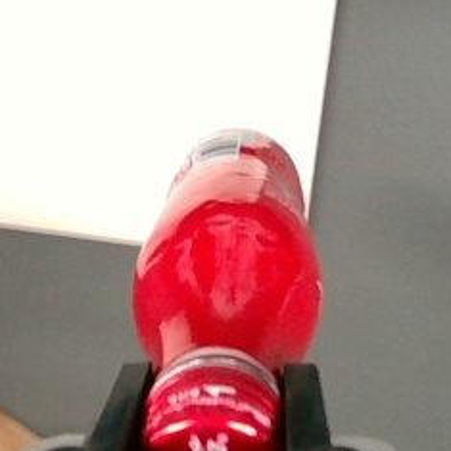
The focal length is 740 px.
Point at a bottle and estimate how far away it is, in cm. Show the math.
Location: (227, 271)
Edge pixels: (139, 335), (311, 335)
Size in pixels = 311 - 139 = 172 px
Actual size ~ 4.0 cm
Depth = focal length * actual size / size in pixels = 740 * 4.0 / 172 = 17.2 cm
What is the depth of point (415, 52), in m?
0.52
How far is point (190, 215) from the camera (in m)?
0.18
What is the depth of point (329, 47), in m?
0.52
